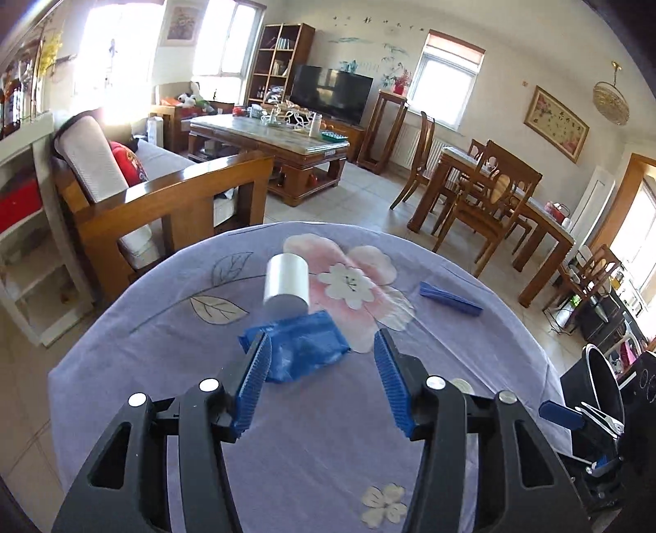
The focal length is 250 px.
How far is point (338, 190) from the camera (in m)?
2.312
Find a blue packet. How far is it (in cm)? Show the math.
Pixel: (306, 343)
Edges: (283, 320), (307, 374)
Apparent span = √((307 − 283)² + (374 − 320)²) = 59 px
True span ≈ 4.7 cm
Distance = focal length × true span ÷ apparent span = 250 × 4.7 ÷ 59 = 19.9 cm
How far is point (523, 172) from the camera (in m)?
1.102
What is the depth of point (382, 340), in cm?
10.4
